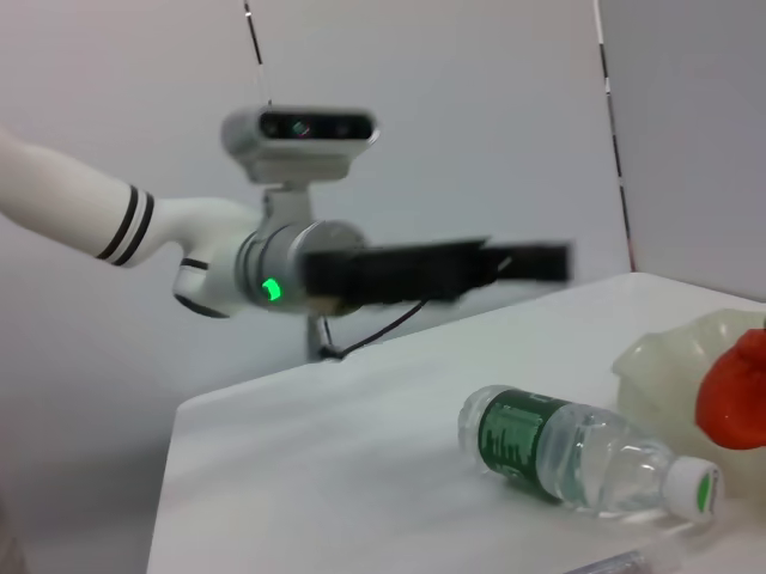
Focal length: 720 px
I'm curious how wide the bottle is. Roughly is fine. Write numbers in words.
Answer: Six centimetres
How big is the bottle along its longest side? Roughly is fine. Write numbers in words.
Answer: Eighteen centimetres
